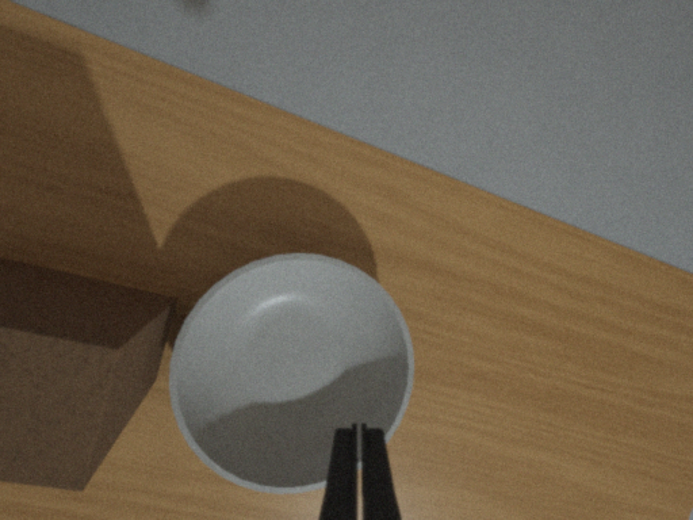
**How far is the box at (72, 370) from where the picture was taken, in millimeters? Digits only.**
120

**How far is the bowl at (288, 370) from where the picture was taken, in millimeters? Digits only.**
226

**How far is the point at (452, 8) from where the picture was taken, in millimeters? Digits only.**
238

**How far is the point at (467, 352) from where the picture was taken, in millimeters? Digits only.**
252

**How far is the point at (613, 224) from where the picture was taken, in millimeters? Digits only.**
268

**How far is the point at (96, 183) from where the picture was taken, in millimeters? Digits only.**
205

